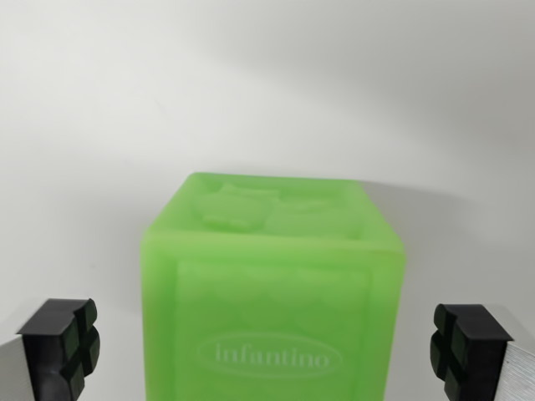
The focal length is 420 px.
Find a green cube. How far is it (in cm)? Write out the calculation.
Location: (272, 275)
Edge pixels: (143, 286), (400, 286)
Size in pixels = 400 - 143 = 257 px
Actual size ~ 5.4 cm
Depth = focal length * actual size / size in pixels = 420 * 5.4 / 257 = 8.8 cm
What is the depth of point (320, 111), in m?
0.126
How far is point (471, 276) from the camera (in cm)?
14.1
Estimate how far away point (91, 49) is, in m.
0.121
